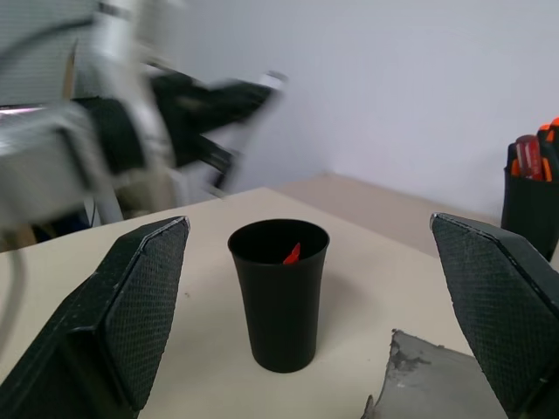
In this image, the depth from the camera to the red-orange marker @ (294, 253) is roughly 282 millimeters.
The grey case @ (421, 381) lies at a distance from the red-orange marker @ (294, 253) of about 138 millimeters.
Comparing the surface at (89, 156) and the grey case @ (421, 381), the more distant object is the grey case @ (421, 381).
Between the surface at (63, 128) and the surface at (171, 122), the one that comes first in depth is the surface at (63, 128).
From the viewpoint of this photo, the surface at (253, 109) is 249 millimeters away.
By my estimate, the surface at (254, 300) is 264 millimeters from the camera.
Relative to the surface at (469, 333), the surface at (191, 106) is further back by 140 millimeters.
